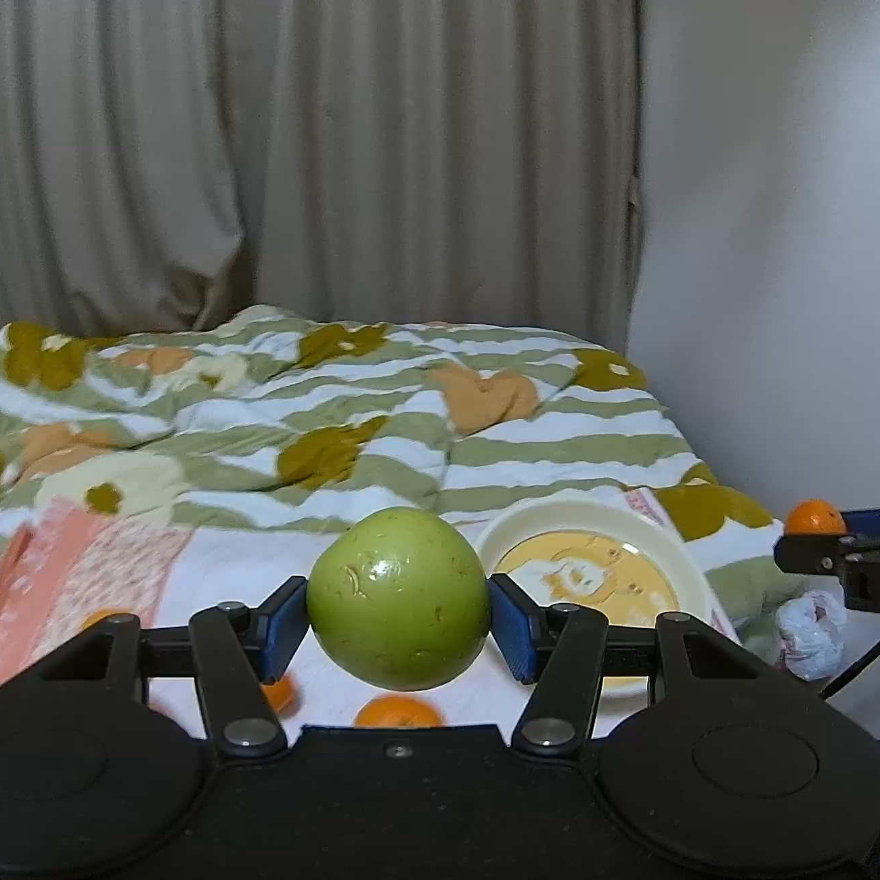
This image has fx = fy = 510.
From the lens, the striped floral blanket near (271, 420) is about 93 cm away.
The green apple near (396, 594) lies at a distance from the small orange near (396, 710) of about 19 cm.
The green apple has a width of 5 cm.
